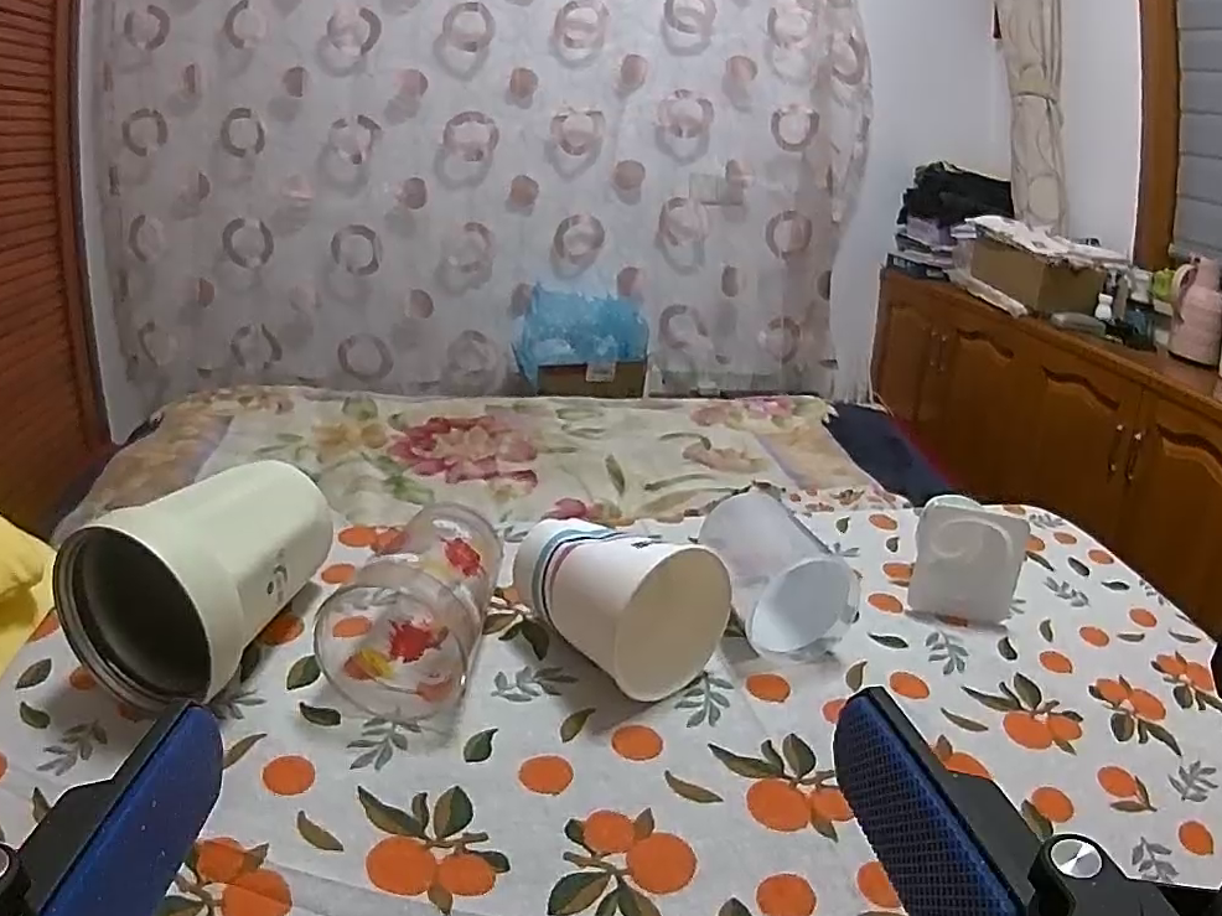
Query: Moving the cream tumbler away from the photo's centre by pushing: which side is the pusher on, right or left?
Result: Right.
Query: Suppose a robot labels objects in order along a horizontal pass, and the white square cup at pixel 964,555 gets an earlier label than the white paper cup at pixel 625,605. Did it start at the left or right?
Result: Right.
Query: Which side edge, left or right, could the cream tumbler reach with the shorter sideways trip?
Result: Left.
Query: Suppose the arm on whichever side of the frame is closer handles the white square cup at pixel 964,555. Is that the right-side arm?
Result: Yes.
